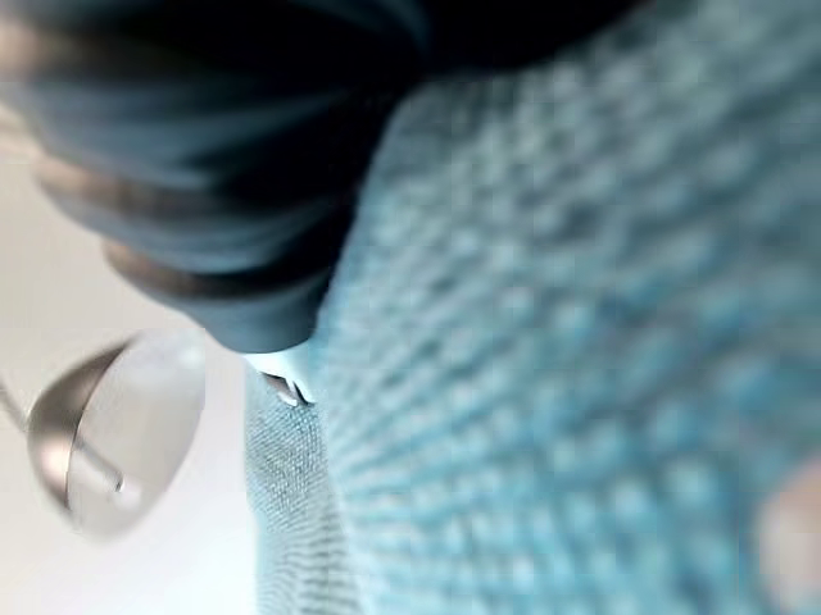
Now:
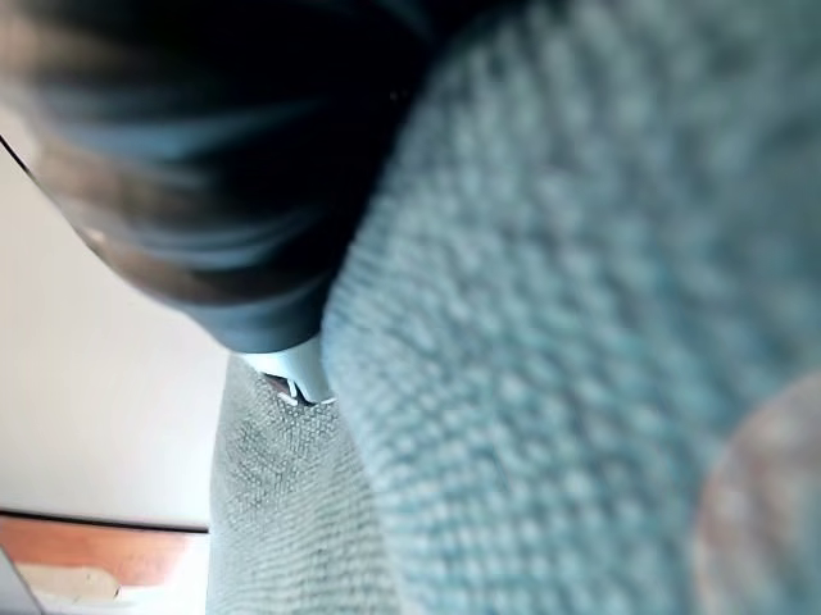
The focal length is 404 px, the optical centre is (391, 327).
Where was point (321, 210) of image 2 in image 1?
on the gripper
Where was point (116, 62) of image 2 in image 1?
on the gripper
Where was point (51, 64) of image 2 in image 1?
on the gripper
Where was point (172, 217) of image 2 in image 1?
on the gripper
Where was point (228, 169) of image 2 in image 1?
on the gripper
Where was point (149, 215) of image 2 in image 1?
on the gripper
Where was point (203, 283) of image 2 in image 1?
on the gripper
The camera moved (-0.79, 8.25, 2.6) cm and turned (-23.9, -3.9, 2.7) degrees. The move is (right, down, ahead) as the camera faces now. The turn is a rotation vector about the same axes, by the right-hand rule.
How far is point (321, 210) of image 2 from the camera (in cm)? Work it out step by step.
Match in image 1: it moves with the camera, so can't triangulate
Depth by eye: about 6.7 cm
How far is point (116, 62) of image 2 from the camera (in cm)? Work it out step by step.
Match in image 1: it moves with the camera, so can't triangulate
Depth by eye: about 4.0 cm
